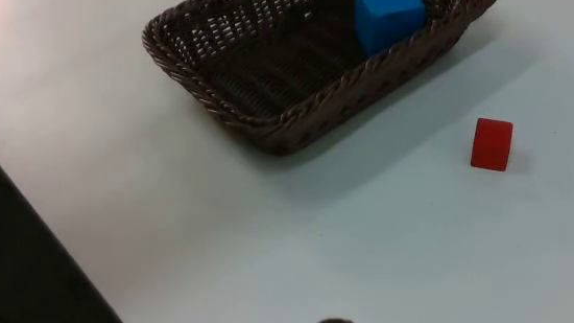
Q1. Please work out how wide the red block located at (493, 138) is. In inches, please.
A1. 1.1in

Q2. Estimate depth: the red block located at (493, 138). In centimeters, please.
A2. 50.2cm

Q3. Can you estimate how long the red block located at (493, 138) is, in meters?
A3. 0.039m

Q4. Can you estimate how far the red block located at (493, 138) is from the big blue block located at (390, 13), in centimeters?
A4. 14.8cm

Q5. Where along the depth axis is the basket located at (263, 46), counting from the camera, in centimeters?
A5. 63.0cm

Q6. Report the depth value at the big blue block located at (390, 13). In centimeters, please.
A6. 55.9cm

